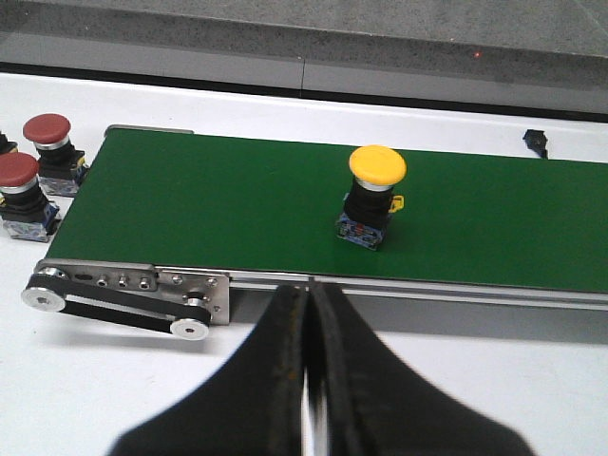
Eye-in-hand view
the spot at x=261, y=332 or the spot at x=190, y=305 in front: the spot at x=261, y=332
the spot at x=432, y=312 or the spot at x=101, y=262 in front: the spot at x=101, y=262
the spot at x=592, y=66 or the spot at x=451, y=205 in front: the spot at x=451, y=205
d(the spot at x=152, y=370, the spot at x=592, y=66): 0.577 metres
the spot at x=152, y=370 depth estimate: 0.344 metres
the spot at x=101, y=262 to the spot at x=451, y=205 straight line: 0.274 metres
